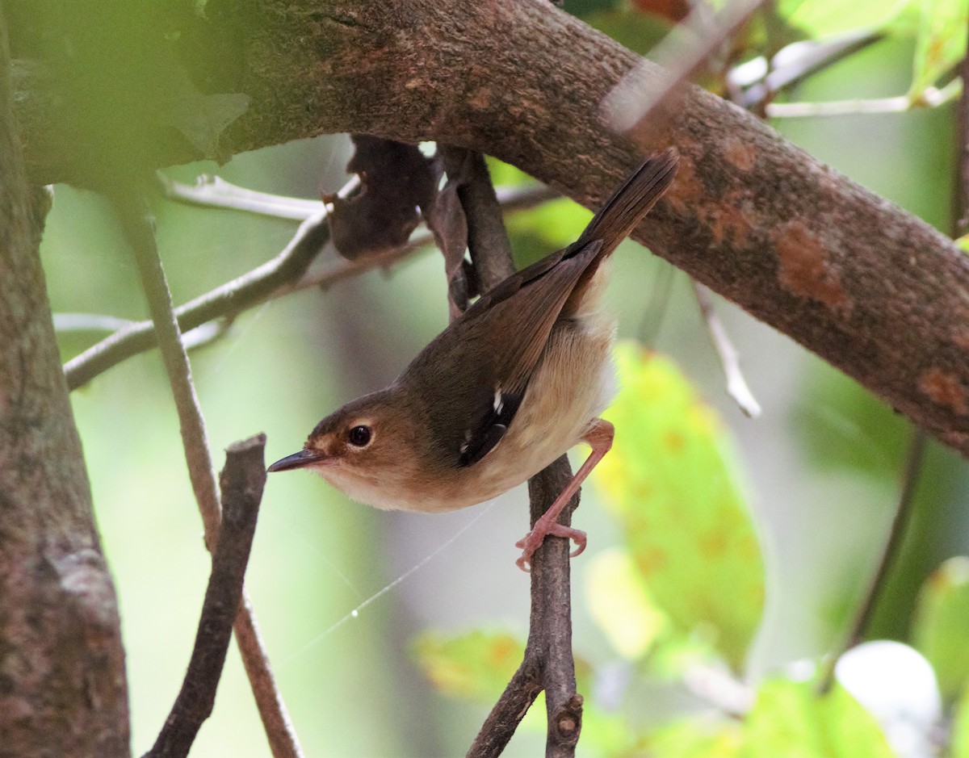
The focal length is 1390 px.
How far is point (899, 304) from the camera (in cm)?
30.9
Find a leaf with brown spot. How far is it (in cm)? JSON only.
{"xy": [683, 504], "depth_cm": 36.6}
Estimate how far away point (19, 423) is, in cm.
19.8
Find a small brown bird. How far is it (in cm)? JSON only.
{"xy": [496, 387], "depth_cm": 30.9}
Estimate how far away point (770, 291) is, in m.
0.309
